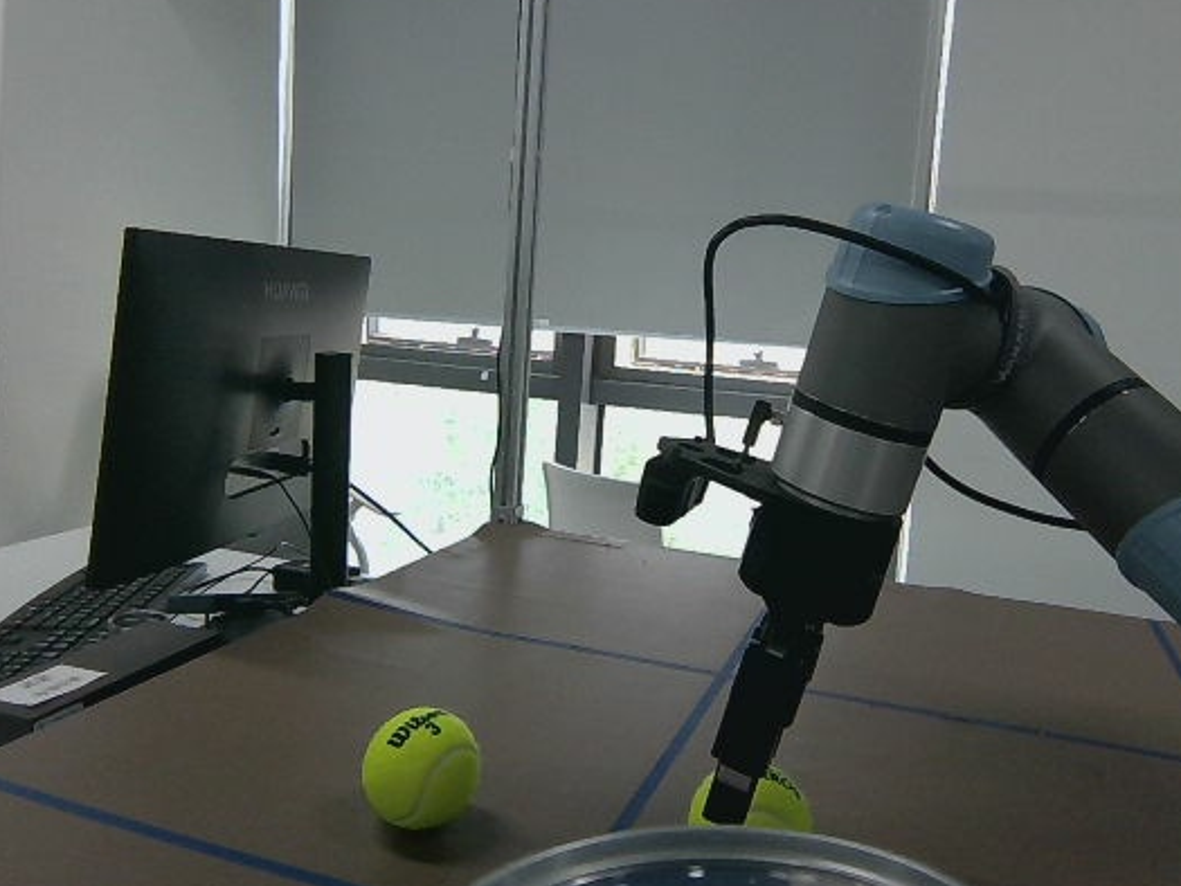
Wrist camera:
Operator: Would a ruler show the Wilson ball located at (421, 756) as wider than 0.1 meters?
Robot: no
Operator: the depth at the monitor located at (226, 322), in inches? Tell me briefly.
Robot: The depth of the monitor located at (226, 322) is 40.4 inches.
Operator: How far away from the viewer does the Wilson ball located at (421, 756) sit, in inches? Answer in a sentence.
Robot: From where the picture was taken, the Wilson ball located at (421, 756) is about 23.4 inches away.
